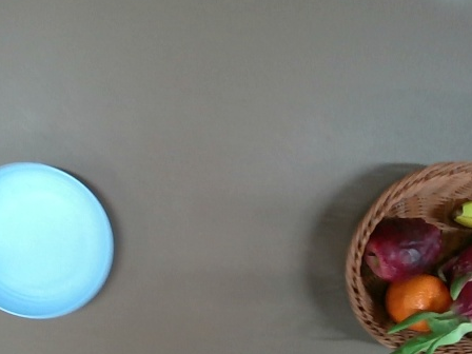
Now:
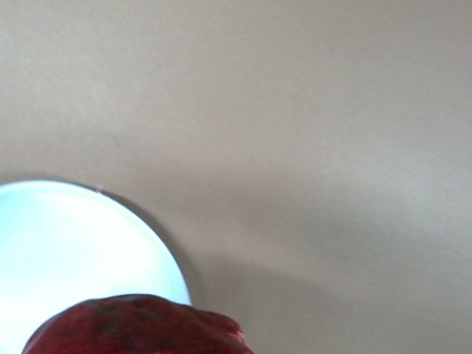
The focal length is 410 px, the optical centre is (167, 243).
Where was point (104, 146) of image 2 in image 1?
[38, 142]
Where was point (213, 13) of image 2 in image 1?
[75, 59]
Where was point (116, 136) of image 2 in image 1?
[43, 135]
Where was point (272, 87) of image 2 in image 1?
[117, 89]
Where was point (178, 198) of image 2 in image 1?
[85, 160]
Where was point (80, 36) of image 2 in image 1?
[11, 88]
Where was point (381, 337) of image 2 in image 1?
[223, 211]
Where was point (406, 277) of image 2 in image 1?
[224, 172]
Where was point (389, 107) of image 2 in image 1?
[181, 83]
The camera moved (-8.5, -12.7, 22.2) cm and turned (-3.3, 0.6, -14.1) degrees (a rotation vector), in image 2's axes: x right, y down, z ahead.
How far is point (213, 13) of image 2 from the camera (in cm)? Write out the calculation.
Match in image 1: (75, 59)
Lens distortion: small
Corrected for the turn = (75, 59) rotated by (3.3, -0.6, 14.1) degrees = (120, 11)
Parallax in x = 120 - 213 = -93 px
Pixels from centre = 120 - 167 = -47 px
Depth = (focal length · move right - pixels from centre · move ahead) / parallax = (410 · (-8.5) - (-47) · 22.2) / (-93) = (-3485 - (-1043.4)) / (-93) = -2441.6 / (-93) = 26.3 cm
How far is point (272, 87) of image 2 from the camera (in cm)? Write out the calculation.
Match in image 1: (117, 89)
Lens distortion: small
Corrected for the turn = (117, 89) rotated by (3.3, -0.6, 14.1) degrees = (154, 53)
Parallax in x = 154 - 272 = -118 px
Pixels from centre = 154 - 167 = -13 px
Depth = (focal length · move right - pixels from centre · move ahead) / parallax = (410 · (-8.5) - (-13) · 22.2) / (-118) = (-3485 - (-288.6)) / (-118) = -3196.4 / (-118) = 27.1 cm
